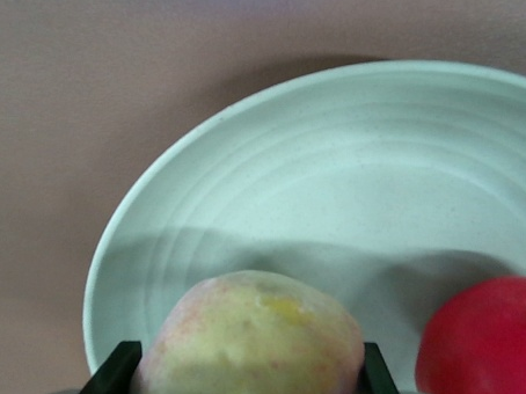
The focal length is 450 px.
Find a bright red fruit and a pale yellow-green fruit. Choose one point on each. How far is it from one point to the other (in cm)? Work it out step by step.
Bright red fruit: pixel (518, 348), depth ≈ 13.7 cm
Pale yellow-green fruit: pixel (243, 385), depth ≈ 10.8 cm
Gap in the image plane ≈ 8.2 cm
Depth gap = 13.7 - 10.8 = 2.9 cm
Total distance = √(gap in the image plane² + depth gap²) = √(8.2² + 2.9²) = 8.7 cm
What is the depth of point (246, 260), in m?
0.178
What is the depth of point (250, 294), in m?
0.123
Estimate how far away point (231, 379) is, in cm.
10.9
